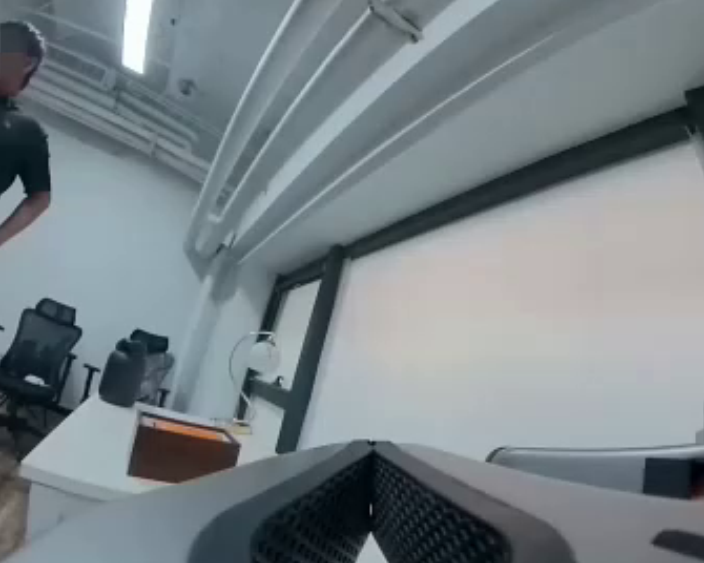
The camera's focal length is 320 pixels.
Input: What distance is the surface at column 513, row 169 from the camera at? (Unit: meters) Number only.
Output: 0.970
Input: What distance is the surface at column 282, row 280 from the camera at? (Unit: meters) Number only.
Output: 2.456
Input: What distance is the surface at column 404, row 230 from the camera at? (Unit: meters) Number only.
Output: 1.398
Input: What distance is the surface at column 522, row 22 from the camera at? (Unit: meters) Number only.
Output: 0.717
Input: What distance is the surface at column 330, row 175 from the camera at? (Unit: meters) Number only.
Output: 1.618
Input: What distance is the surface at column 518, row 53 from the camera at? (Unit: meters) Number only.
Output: 0.786
